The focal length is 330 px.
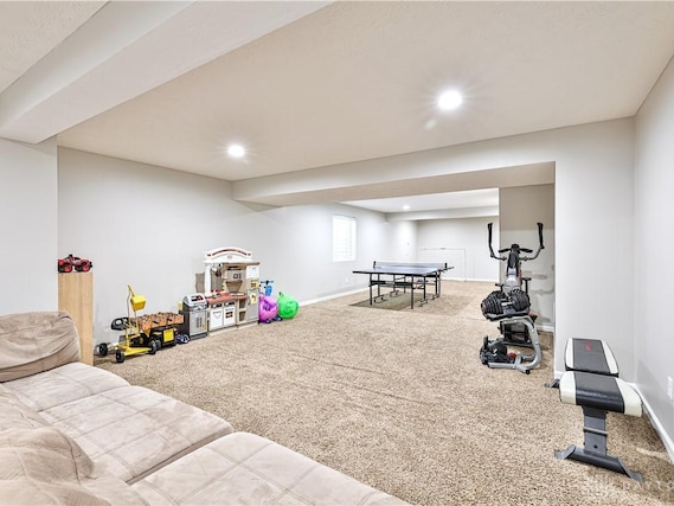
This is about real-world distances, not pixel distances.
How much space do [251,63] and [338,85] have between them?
1.95ft

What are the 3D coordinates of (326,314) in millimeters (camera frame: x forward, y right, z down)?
(6084, -204, 1140)

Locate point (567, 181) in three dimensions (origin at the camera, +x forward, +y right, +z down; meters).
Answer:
(3.00, 2.09, -0.64)

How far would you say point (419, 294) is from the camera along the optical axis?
8.55 meters

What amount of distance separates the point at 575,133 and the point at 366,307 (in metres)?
4.67

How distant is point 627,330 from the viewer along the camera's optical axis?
278 cm

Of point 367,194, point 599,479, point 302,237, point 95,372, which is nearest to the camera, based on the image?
point 599,479

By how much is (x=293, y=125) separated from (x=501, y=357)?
10.3 feet

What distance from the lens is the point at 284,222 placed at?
6658 millimetres

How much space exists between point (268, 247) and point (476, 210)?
20.6ft

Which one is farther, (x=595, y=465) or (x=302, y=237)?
(x=302, y=237)

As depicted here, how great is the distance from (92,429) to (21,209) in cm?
212

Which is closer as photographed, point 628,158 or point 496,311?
point 628,158

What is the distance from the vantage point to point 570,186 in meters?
2.99

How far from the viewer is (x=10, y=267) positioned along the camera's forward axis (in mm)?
2512

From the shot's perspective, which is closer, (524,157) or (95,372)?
(95,372)

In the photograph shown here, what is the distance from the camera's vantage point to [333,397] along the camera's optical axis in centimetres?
270

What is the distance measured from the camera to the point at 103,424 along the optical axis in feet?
4.87

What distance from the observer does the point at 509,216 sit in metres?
5.10

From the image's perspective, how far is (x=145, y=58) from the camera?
4.88ft

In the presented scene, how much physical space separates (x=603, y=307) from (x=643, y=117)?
1.53m

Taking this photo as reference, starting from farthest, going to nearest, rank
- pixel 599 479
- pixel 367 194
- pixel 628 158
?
pixel 367 194 > pixel 628 158 > pixel 599 479

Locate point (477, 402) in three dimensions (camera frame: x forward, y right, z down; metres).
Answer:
(2.62, 1.12, 1.19)
